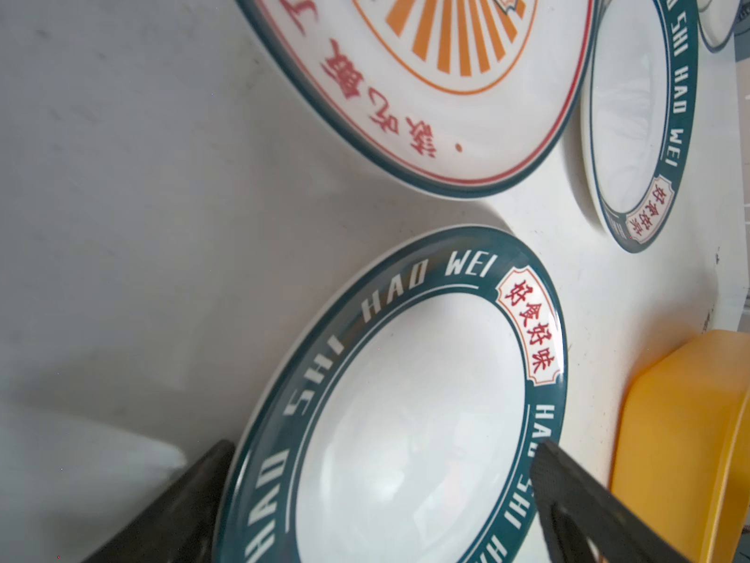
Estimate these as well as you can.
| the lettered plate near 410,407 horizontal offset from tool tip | 1.2 centimeters right |
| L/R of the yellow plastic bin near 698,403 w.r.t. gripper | right |
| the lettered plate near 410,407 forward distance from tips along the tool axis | 3.1 centimeters |
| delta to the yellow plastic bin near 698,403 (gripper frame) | 25.1 centimeters right / 11.0 centimeters down / 11.8 centimeters forward |
